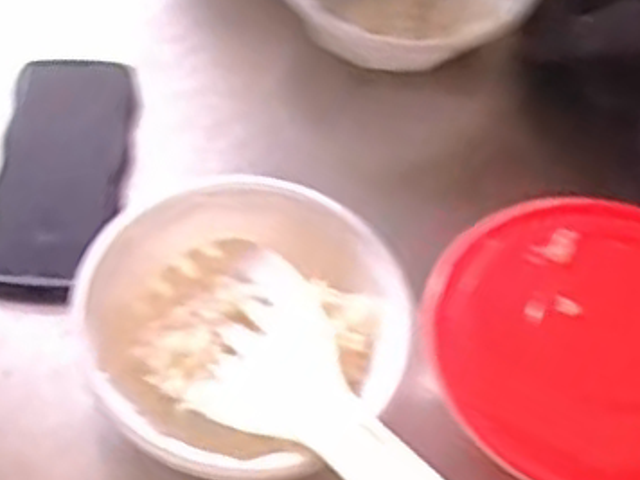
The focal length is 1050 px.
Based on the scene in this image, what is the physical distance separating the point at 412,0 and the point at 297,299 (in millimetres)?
245

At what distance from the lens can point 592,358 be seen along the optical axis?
535 mm

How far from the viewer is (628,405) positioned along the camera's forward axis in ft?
1.722

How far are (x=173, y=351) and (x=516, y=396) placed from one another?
167 millimetres

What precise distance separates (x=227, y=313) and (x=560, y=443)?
0.561ft

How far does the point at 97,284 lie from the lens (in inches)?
21.79

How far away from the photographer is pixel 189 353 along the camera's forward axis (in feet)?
1.754

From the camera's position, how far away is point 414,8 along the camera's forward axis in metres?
0.694

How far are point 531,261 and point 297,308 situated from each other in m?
0.118

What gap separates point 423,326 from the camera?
21.10 inches

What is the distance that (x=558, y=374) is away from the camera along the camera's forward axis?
0.531 meters

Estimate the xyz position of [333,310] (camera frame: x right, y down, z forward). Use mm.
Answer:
(5, 36, 548)

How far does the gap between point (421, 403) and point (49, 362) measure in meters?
0.205

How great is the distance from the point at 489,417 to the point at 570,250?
0.323ft

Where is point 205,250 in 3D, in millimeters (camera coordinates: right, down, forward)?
(-63, 6, 576)

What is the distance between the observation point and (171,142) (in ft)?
2.158

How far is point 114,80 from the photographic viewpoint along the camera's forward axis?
2.206 ft

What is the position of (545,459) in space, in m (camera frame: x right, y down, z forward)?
(0.101, 0.102, 0.512)
